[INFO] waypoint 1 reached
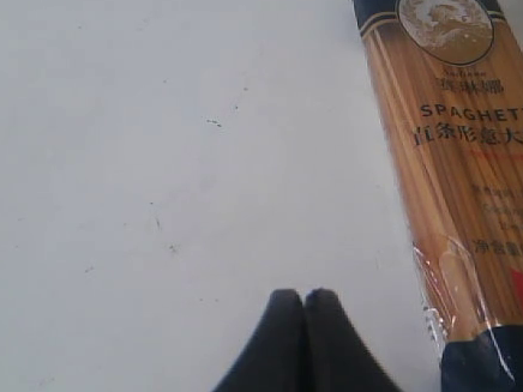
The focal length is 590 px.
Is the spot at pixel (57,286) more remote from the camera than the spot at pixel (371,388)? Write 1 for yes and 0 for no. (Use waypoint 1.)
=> 1
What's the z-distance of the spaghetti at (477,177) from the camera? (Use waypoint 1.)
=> It's roughly 21.9 cm from the lens.
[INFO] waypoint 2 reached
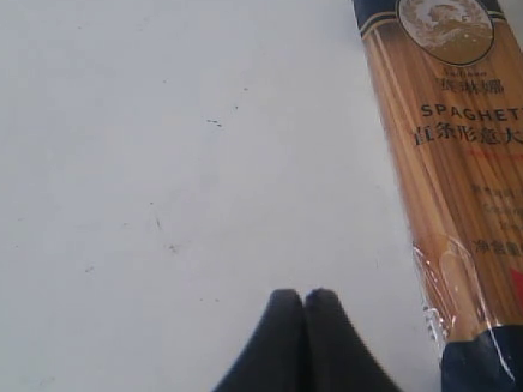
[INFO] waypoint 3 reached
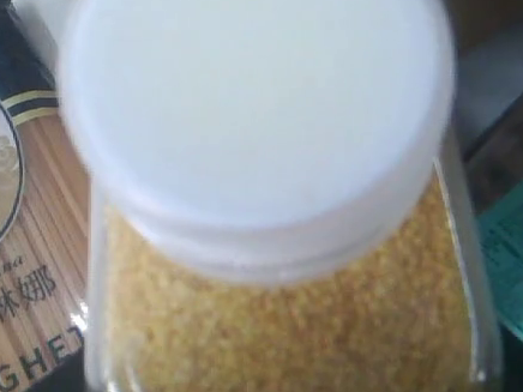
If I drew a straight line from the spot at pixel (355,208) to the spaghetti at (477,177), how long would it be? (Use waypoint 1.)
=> Around 7.3 cm.
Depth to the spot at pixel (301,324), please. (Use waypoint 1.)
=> Roughly 10.0 cm.
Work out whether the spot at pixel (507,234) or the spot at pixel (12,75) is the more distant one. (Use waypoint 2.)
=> The spot at pixel (12,75) is more distant.
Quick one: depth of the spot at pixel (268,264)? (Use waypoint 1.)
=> 26.4 cm from the camera.
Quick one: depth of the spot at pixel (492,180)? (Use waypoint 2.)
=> Its depth is about 21.8 cm.
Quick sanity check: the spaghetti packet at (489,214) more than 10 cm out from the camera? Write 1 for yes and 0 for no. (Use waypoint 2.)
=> 1
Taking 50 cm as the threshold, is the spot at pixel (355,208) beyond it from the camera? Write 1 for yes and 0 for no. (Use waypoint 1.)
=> 0
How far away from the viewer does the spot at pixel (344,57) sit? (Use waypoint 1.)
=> Estimated at 35.5 cm.
